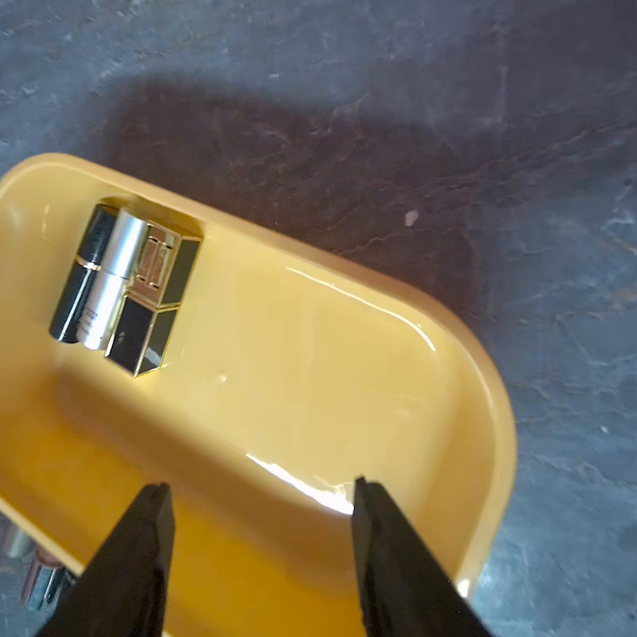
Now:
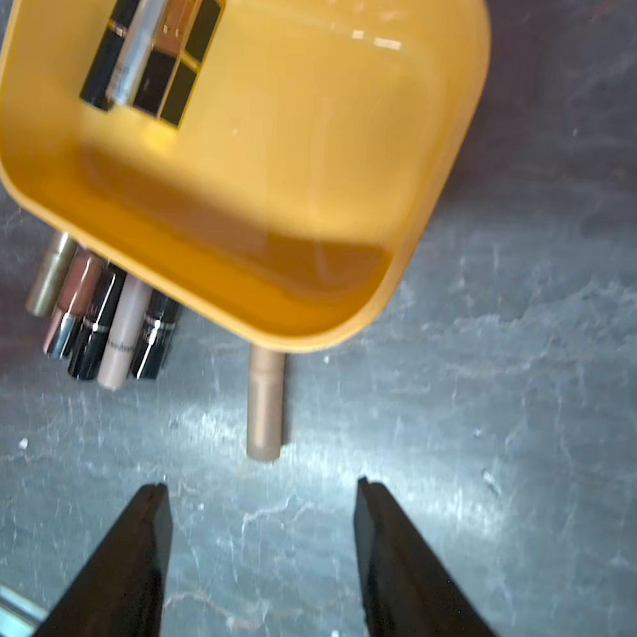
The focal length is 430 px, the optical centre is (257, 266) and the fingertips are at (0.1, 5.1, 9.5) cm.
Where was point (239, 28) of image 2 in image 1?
[220, 261]
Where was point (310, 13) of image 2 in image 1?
[297, 264]
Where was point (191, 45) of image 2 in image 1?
[168, 296]
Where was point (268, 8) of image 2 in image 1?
[251, 247]
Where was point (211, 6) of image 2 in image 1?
[188, 250]
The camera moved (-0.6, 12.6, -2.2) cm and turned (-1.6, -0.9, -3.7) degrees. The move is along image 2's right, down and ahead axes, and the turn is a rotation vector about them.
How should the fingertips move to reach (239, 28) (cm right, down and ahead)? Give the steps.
Match in image 1: (220, 261)
Lens distortion: small
With the camera's turn undone = (220, 261) rotated by (1.6, 0.9, 3.7) degrees = (228, 247)
Parallax in y = 247 − 28 = 219 px
Pixels from centre = 247 − 266 = -19 px
Depth = (focal length × move down − pixels from centre × move ahead) / parallax = (430 × 12.6 − (-19) × (-2.2)) / 219 = (5418 − 41.8) / 219 = 5376.2 / 219 = 24.5 cm
Right of the camera ≈ -1.0 cm
Down from the camera ≈ -12.6 cm
Offset = (right, down, depth) − fingertips = (-1.0, -12.6, 24.5) − (0.1, 5.1, 9.5) = (-1.1, -17.7, 15.0) cm
Would the fingertips close on that exact spot? no
